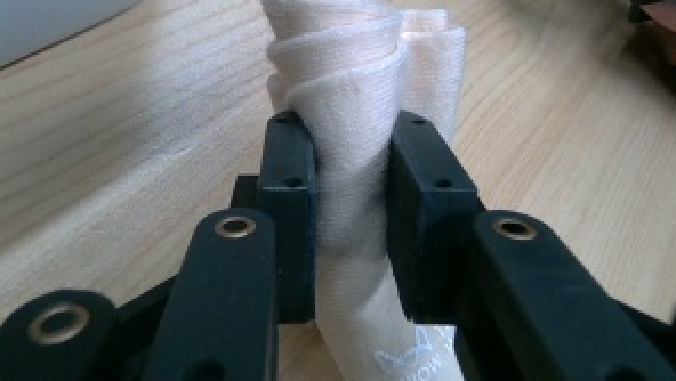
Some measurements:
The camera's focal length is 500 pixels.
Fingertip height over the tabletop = 3.8 centimeters.
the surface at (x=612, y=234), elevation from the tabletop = 0.0 centimeters.
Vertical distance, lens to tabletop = 12.9 centimeters.
